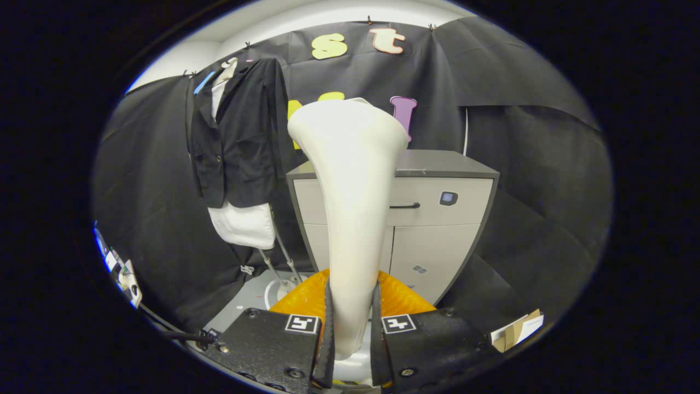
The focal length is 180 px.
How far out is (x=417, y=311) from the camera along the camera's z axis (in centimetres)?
7.5

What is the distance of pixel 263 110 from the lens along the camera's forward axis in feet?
1.395

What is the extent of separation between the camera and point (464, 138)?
747 millimetres

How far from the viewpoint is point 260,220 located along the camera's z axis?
0.515 metres

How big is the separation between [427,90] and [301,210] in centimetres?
91.8

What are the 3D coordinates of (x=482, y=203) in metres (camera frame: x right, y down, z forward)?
(0.345, 0.011, 0.388)

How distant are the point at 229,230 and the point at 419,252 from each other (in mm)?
683

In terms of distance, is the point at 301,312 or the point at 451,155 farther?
the point at 451,155

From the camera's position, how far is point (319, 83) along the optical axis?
2.293 feet

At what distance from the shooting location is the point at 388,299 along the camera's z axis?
9.1 cm

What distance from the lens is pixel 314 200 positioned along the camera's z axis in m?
0.453

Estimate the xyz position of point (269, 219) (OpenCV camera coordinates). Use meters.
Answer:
(-0.277, 0.074, 0.520)

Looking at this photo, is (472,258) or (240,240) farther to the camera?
(472,258)

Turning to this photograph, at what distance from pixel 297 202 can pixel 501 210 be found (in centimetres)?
81.4

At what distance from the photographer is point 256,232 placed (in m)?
0.528

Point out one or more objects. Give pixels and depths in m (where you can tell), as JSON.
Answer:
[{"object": "black jacket", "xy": [238, 137], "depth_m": 0.434}, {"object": "white shirt", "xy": [243, 224], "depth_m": 0.521}, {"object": "grey cabinet", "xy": [443, 219], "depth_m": 0.427}, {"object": "white garment steamer", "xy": [352, 180]}]

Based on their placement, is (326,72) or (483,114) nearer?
(483,114)

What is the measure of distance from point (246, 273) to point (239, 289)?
0.235 m
